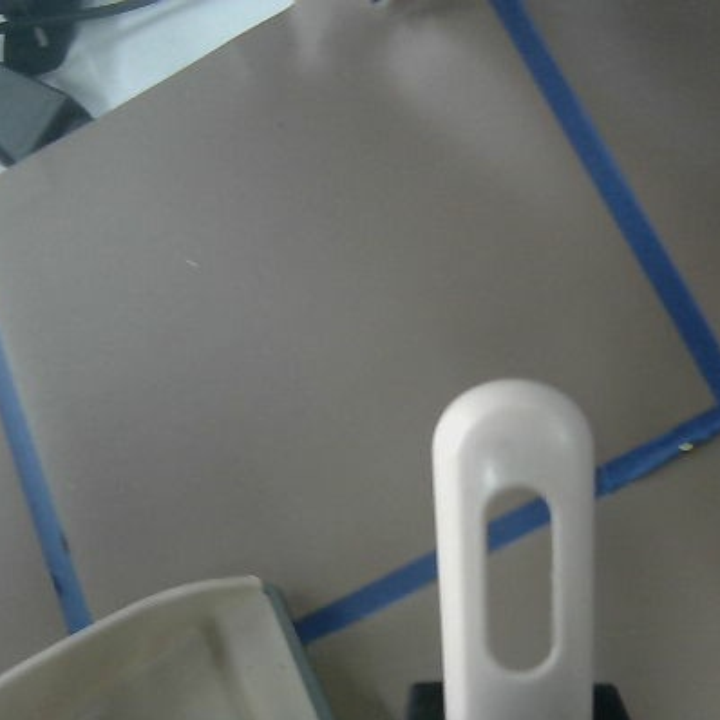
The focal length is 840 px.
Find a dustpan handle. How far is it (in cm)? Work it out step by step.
Position in the image: (512, 433)
Opposite edges: (442, 624), (592, 624)
Span in the image = 592 - 442 = 150 px
Physical span ≈ 2.4 cm
Distance = focal length · physical span / span in the image = 840 · 2.4 / 150 = 13.4 cm
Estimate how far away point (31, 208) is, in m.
0.36
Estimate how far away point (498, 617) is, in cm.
28.5
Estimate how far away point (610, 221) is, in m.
0.30
